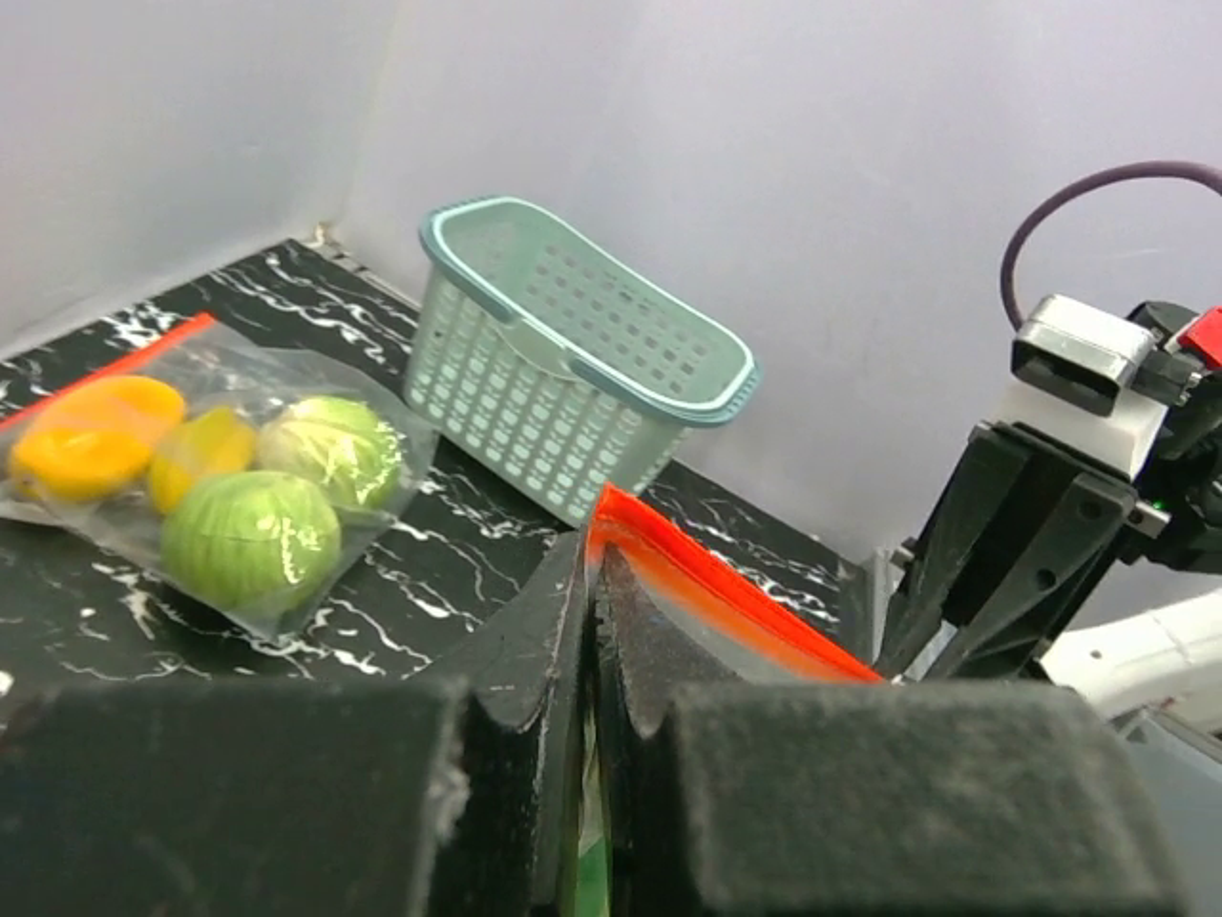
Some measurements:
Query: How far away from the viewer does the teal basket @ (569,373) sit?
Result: I'd say 22.2in.
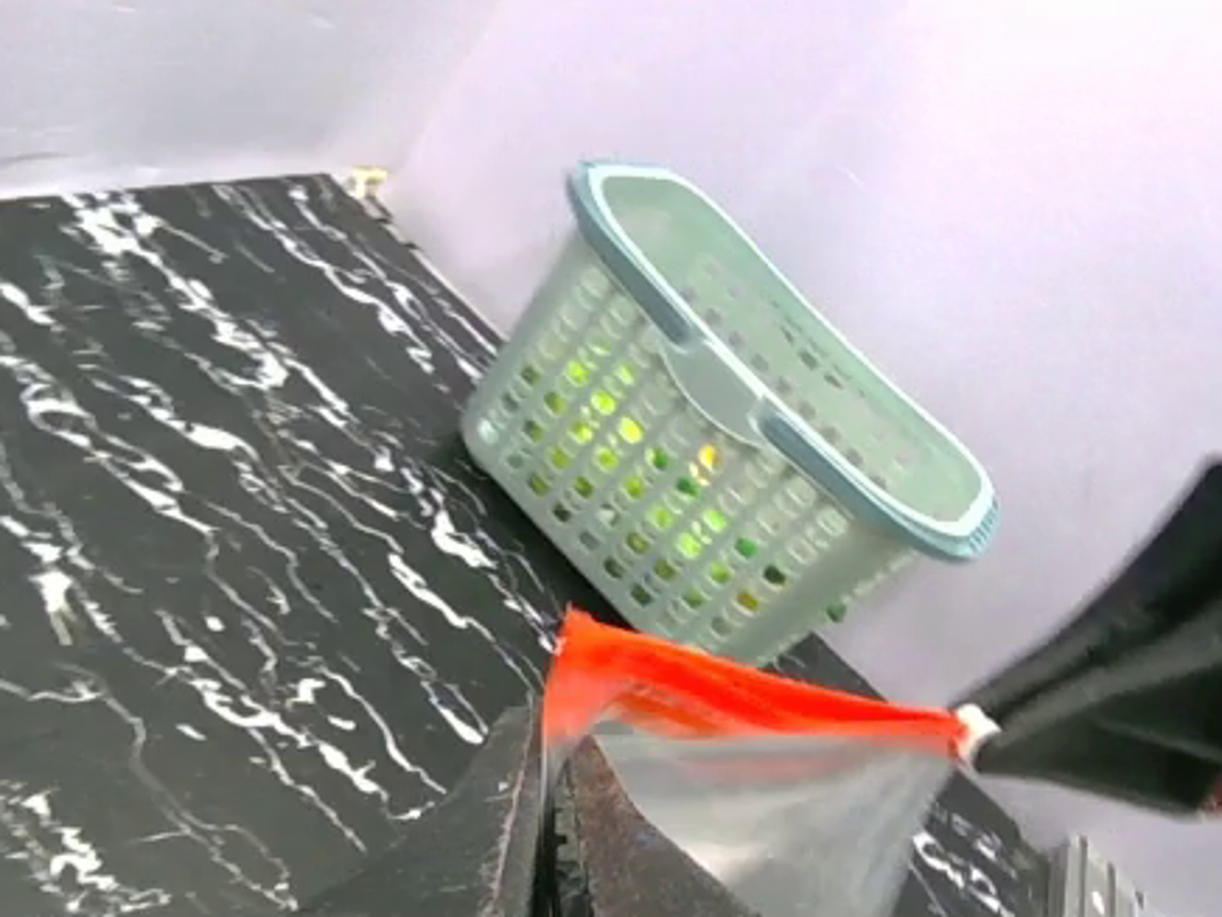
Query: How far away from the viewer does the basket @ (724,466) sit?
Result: I'd say 22.2in.
